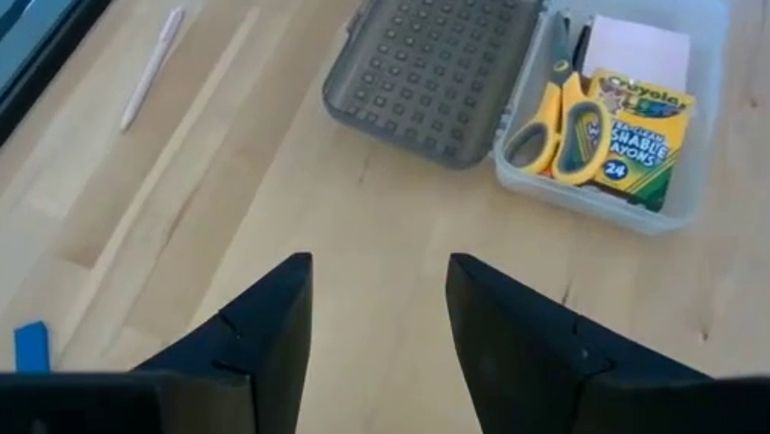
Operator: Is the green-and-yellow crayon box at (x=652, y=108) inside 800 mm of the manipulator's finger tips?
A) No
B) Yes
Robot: B
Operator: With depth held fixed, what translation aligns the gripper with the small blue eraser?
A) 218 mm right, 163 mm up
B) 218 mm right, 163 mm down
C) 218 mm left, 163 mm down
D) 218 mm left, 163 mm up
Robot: C
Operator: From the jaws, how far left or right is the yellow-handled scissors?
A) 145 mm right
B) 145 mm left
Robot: A
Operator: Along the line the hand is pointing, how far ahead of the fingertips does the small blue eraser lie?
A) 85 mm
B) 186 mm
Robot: B
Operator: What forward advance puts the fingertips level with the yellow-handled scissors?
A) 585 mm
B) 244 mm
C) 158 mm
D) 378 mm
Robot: B
